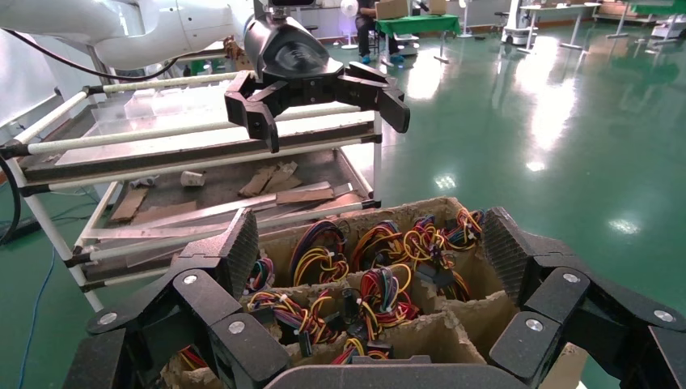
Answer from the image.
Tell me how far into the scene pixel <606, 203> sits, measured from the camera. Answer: About 2.09 metres
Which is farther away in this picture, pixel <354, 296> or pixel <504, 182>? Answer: Pixel <504, 182>
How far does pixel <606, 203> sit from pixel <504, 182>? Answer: About 0.58 metres
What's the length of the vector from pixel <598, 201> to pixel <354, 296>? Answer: About 2.32 metres
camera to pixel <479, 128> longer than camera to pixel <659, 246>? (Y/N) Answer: Y
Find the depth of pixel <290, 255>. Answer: About 0.48 metres
